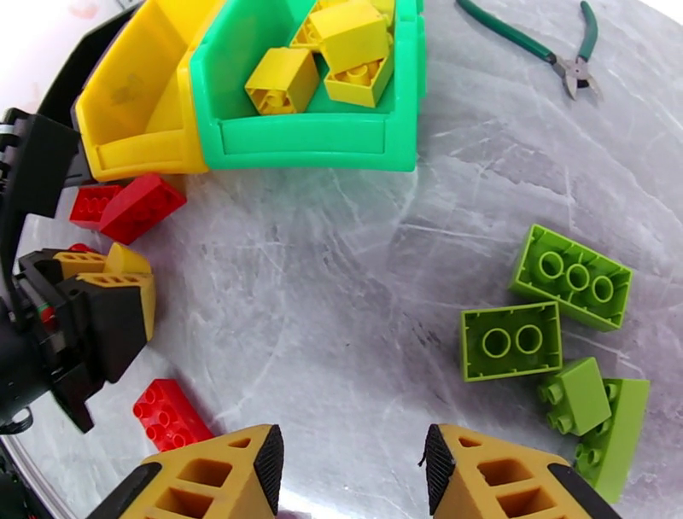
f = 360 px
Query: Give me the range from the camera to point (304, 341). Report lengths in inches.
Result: Its depth is about 7 in.
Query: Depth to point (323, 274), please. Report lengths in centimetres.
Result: I'd say 20 cm.
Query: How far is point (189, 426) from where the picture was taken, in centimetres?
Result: Roughly 17 cm.
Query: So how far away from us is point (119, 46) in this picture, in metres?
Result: That's 0.20 m.
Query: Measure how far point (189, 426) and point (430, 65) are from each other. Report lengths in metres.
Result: About 0.28 m.
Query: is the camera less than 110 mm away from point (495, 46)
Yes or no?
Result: No
